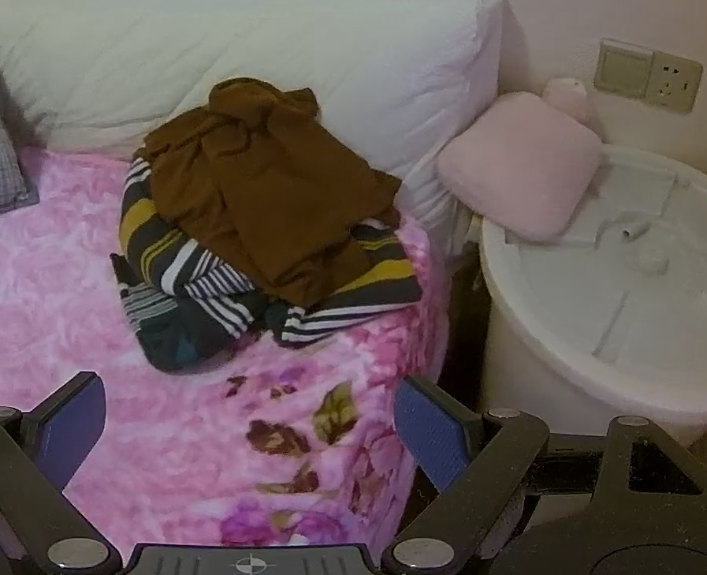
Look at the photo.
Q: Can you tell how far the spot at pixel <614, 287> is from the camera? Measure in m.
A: 0.714 m.
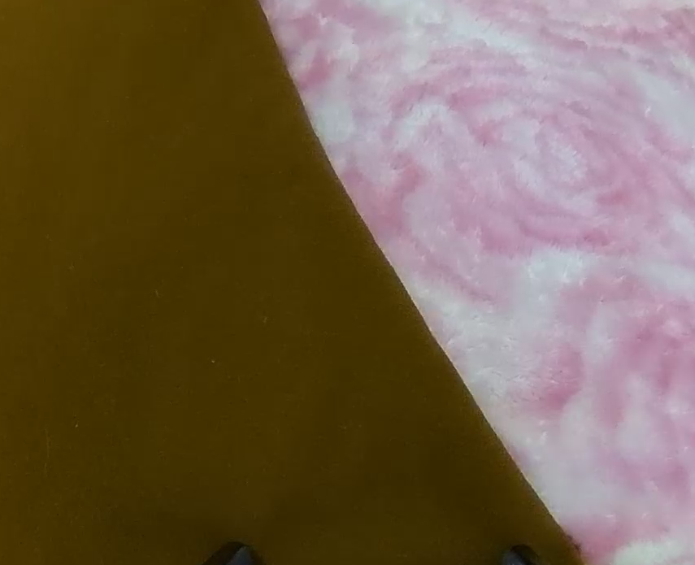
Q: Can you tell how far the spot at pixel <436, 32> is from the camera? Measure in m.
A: 0.280 m.
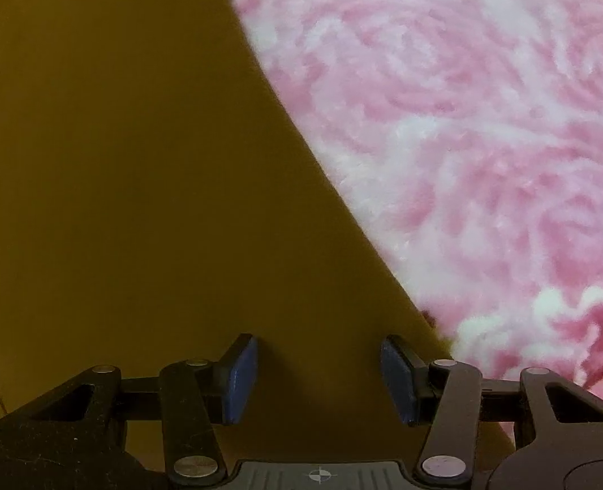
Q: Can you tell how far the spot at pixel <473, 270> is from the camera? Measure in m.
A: 0.213 m.
